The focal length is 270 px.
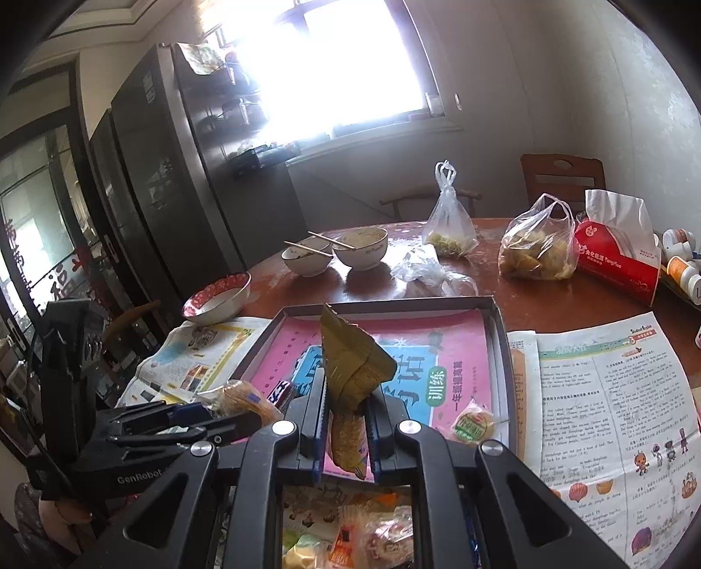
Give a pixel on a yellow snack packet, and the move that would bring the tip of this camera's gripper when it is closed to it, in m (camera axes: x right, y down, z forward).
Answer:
(351, 363), offset (0.000, -0.015, -0.028)

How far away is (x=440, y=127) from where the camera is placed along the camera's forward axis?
0.983 meters

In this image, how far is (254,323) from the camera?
1.552 ft

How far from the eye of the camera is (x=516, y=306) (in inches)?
12.91

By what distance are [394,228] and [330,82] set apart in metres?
1.032

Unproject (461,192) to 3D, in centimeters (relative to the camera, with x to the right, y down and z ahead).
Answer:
(51.5, -51.5, 106.1)

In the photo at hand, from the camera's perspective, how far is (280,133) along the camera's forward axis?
112.4cm

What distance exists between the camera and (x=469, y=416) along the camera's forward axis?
0.187 m

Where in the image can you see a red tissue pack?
[618,258]

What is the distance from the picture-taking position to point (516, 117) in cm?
81.6

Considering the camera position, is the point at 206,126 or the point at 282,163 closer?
the point at 206,126

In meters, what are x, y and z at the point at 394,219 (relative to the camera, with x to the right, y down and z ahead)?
(0.240, -0.449, 1.318)

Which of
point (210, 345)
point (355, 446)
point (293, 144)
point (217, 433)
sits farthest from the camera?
point (293, 144)

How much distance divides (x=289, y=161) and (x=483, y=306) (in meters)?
1.349

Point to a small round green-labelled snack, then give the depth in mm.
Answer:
(473, 423), 181 mm

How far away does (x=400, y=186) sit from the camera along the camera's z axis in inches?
47.87

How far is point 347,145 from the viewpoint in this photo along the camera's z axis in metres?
1.171

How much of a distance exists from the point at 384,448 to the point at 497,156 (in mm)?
1343

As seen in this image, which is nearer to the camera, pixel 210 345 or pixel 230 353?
pixel 230 353

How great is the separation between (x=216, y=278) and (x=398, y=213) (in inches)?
35.71
